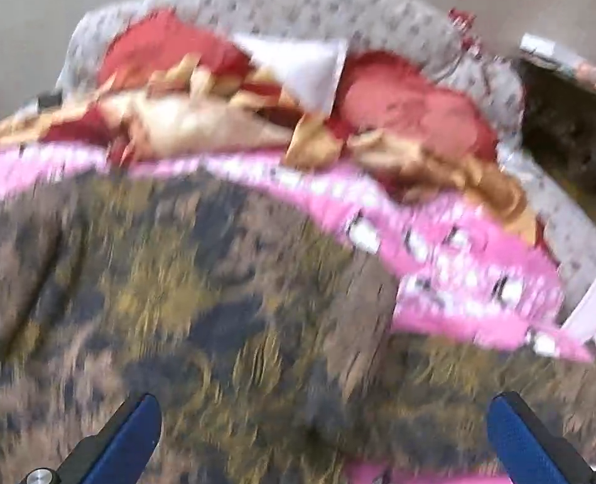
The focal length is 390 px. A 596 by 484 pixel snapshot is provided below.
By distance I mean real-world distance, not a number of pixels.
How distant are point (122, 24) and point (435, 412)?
109.3cm

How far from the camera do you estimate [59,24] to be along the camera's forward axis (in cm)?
99.3

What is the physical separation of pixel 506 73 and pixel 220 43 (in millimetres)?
790

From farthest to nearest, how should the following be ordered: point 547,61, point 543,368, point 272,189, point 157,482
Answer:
point 547,61 > point 272,189 > point 543,368 > point 157,482

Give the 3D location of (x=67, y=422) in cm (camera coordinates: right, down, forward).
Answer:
(-16.7, 12.2, 21.8)

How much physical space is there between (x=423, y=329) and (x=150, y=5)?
3.356 ft

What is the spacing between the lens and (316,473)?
0.719ft

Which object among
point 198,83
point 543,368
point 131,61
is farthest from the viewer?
point 131,61

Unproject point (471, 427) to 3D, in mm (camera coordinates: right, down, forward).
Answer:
(139, 146, 262)

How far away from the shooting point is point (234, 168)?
0.423 m

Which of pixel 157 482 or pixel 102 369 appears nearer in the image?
pixel 157 482

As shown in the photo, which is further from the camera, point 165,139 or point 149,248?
point 165,139

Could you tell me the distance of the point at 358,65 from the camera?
91.1cm

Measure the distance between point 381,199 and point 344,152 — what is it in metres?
0.118

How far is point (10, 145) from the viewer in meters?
0.435

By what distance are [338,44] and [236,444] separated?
88.9 cm

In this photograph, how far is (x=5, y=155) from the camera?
42.0 cm

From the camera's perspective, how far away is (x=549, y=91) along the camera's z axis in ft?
3.234

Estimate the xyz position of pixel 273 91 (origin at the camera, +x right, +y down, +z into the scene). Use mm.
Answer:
(-39, -233, 569)

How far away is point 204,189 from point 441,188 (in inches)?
13.09

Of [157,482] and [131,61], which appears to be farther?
[131,61]

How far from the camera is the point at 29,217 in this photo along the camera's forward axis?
1.039 ft

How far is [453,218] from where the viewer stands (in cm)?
49.6
